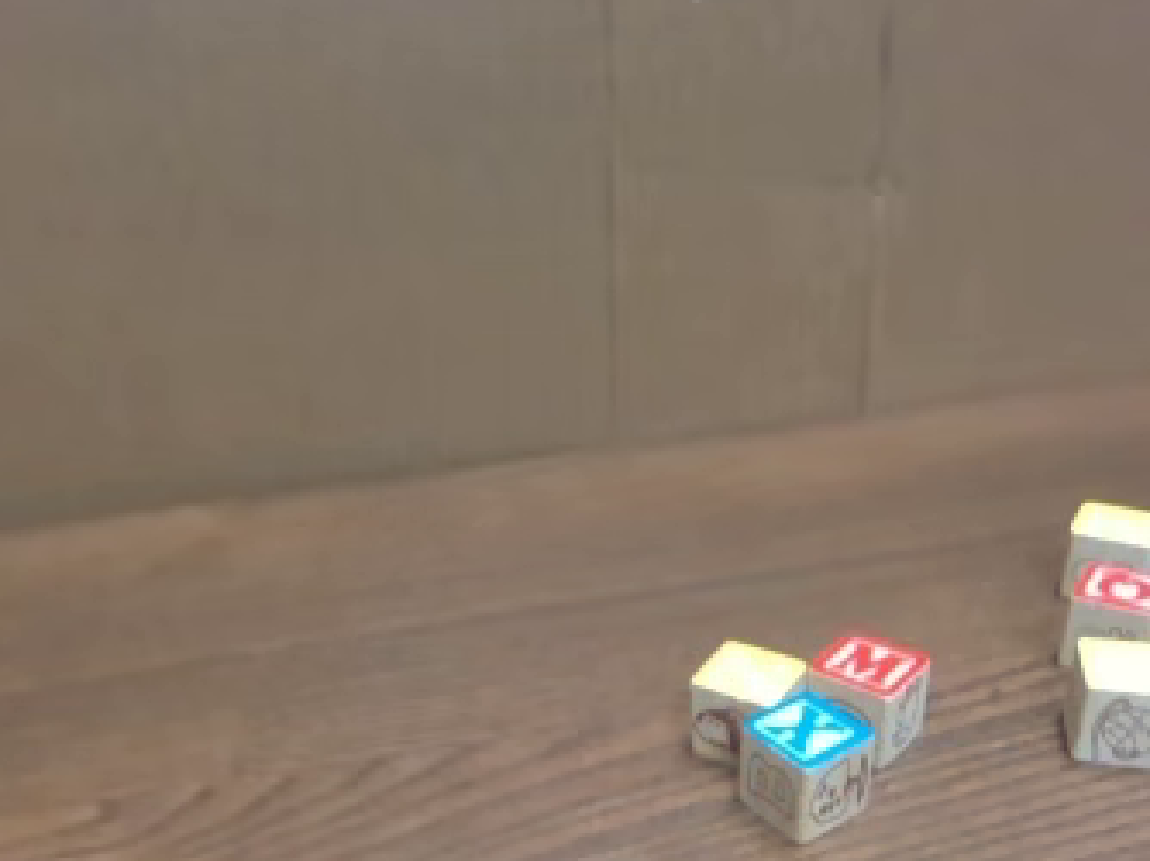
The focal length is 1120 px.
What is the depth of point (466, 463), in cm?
63.8
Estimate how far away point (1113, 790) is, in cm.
35.4
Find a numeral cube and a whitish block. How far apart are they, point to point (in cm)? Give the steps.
Numeral cube: pixel (869, 669), depth: about 37.2 cm
Whitish block: pixel (1124, 700), depth: about 35.1 cm
Difference across the image: about 7.4 cm
Depth difference = 37.2 - 35.1 = 2.1 cm
Distance = sqrt(difference across the image^2 + depth difference^2) = sqrt(7.4^2 + 2.1^2) = 7.7 cm
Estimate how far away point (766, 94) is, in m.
0.561
